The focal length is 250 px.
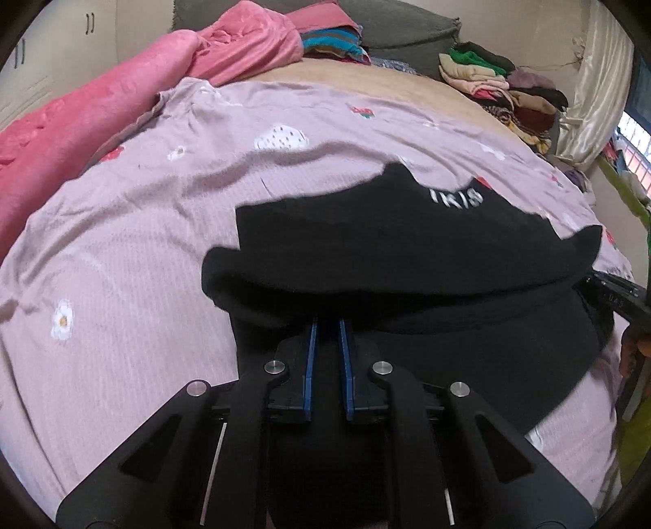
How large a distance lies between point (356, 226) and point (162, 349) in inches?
6.05

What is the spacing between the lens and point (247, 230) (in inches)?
5.97

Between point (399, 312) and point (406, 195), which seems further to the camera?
point (406, 195)

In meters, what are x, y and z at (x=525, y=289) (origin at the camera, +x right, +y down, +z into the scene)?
(0.180, 0.028, 0.172)

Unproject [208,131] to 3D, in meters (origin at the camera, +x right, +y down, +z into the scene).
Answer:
(-0.163, -0.180, 0.292)

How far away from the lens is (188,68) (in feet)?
1.52

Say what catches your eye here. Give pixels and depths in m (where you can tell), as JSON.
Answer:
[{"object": "pink patterned sheet", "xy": [142, 228], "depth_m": 0.165}, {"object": "pink blanket", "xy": [82, 110]}]

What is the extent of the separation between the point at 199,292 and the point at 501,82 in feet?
6.19

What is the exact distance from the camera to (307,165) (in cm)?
23.9

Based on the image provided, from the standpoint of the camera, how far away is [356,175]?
0.795ft

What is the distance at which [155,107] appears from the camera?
1.055 ft

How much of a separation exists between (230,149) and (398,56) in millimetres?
1836

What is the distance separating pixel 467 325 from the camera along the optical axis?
14.2 cm

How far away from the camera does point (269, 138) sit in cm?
25.9

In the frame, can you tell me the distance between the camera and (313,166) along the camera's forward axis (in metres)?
0.24

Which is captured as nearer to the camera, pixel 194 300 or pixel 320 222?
pixel 194 300

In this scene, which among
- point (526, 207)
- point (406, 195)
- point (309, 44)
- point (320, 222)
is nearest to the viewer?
point (320, 222)

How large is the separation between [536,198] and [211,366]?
53.6cm
